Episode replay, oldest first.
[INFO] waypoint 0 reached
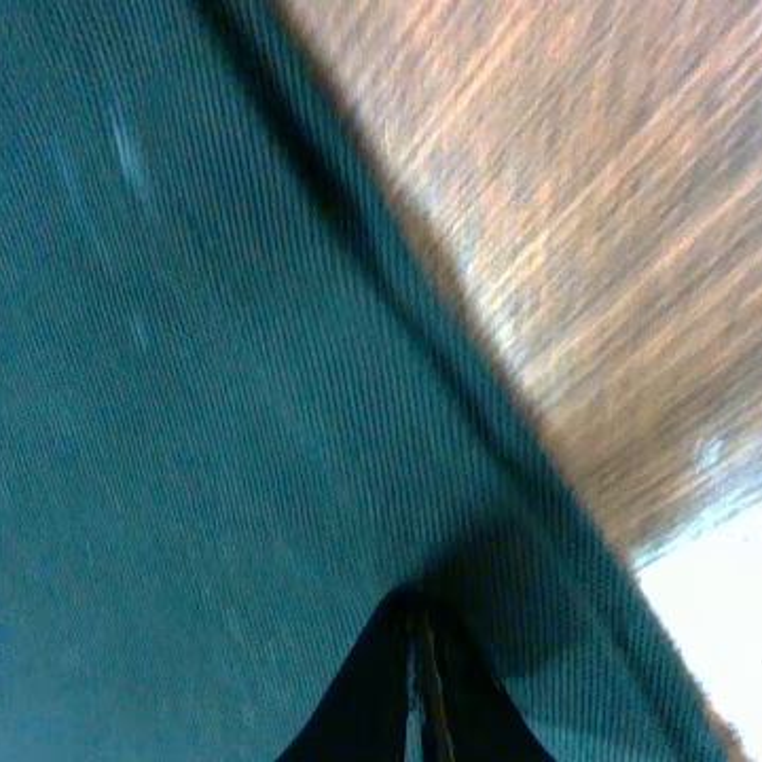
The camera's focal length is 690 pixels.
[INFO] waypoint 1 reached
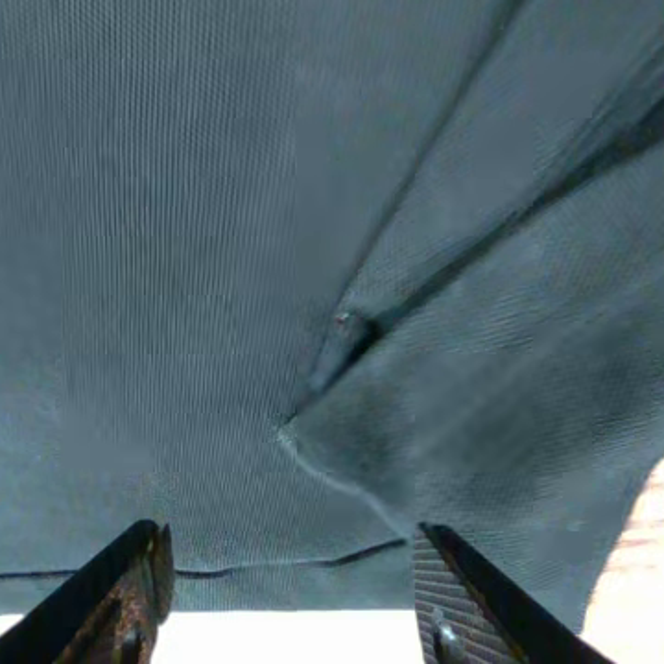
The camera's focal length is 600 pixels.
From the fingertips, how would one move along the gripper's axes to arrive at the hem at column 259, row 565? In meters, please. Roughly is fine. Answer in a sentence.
0.01 m left, 0.04 m down and 0.04 m forward to get there.

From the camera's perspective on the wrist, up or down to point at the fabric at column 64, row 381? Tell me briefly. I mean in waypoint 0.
Up, as the camera sees it.

